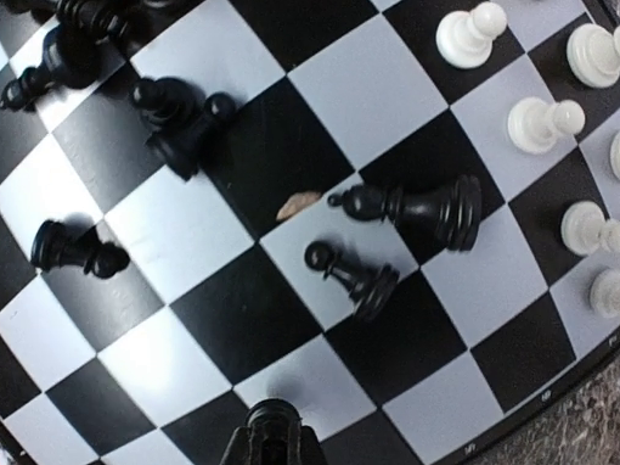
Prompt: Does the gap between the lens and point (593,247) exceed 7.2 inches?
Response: no

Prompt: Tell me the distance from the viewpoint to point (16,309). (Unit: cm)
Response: 11.3 centimeters

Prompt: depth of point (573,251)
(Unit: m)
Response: 0.113 meters

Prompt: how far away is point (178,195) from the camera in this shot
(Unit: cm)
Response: 10.8 centimeters

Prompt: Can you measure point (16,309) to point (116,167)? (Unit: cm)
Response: 6.2 centimeters

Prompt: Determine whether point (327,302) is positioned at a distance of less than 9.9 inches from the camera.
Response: yes

